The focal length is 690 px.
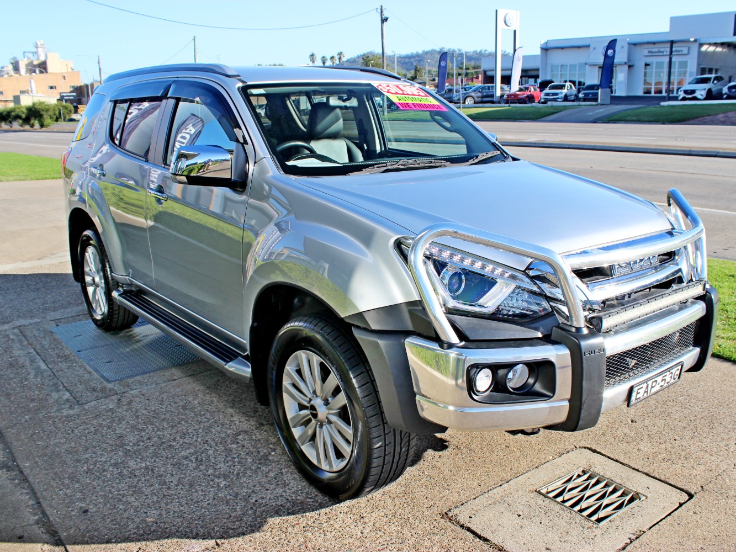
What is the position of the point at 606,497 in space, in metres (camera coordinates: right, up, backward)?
(1.07, -0.99, -3.06)

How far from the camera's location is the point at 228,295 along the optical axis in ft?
11.9

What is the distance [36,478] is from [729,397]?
3.80 metres

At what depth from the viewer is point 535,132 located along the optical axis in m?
26.5

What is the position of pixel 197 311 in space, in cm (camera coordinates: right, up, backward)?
(-99, -20, -401)

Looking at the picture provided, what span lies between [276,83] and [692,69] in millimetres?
63455

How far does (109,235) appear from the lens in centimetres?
492

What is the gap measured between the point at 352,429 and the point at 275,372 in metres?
0.59

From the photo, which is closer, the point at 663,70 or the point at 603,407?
the point at 603,407

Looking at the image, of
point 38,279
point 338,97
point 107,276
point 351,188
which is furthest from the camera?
point 38,279

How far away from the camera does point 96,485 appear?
329 centimetres

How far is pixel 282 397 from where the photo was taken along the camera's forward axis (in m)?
3.33

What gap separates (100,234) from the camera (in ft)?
16.6

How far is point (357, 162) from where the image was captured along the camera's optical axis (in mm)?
3850

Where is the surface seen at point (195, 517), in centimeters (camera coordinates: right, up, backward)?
(-75, -105, -302)

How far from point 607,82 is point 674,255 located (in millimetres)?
48910

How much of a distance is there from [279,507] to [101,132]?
3357mm

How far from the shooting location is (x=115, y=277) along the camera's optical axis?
4981mm

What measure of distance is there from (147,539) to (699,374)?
341cm

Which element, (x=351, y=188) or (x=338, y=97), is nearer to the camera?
(x=351, y=188)

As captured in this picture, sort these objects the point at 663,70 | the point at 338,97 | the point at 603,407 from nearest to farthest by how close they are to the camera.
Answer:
the point at 603,407, the point at 338,97, the point at 663,70

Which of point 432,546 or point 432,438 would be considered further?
point 432,438

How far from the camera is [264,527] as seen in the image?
2932mm
